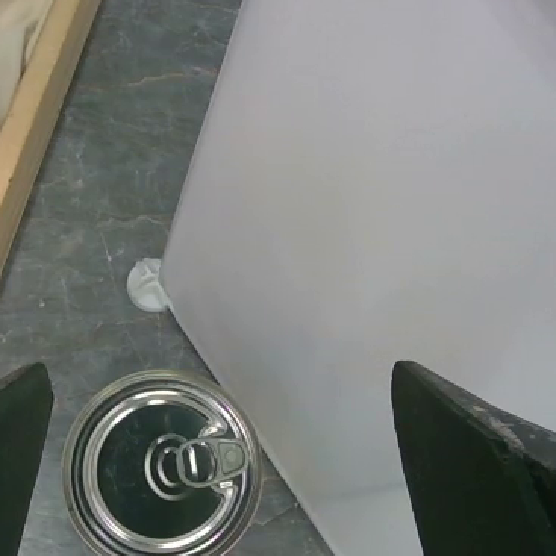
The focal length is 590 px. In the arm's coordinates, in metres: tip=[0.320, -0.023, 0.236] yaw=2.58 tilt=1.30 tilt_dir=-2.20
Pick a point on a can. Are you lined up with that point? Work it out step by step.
Can: pixel (162, 453)
Where the gripper would land if it went straight down: (154, 452)
Offset right in the image: about 0.004 m
Offset up in the image: about 0.000 m
Image right, in the arm's axes = (cos(yaw), sin(yaw)) = (cos(2.58), sin(2.58)) = (-0.846, 0.533)
Image up, in the arm's axes = (-sin(yaw), cos(yaw)) = (-0.533, -0.846)
Move = offset right * image right + offset up * image up = 0.004 * (-0.846, 0.533) + 0.000 * (-0.533, -0.846) = (-0.003, 0.002) m
Target = tip + move = (0.320, -0.023) + (-0.003, 0.002) = (0.317, -0.021) m
Distance to move = sqrt((-0.003)^2 + 0.002^2) = 0.004 m
Lined up (within 0.02 m)? 0.004 < 0.02, so yes
